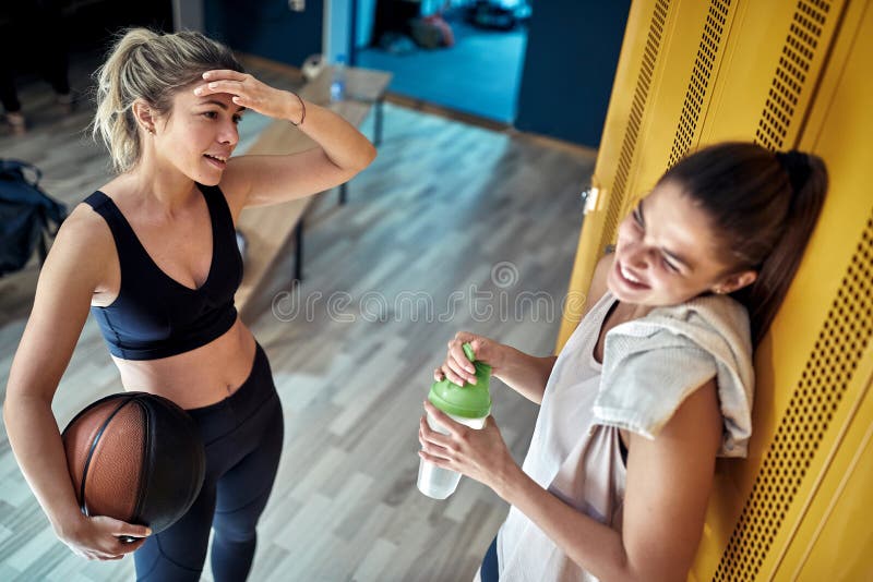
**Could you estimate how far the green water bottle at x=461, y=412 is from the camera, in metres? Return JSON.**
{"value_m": 1.77}

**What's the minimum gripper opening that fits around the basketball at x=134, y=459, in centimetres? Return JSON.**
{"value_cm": 23}

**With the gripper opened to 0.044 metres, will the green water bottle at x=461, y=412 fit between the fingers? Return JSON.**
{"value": false}

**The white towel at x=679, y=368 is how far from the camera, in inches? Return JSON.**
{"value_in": 57}

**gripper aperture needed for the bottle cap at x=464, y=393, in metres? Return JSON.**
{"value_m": 0.09}

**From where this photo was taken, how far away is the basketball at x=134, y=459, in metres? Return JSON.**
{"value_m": 1.90}

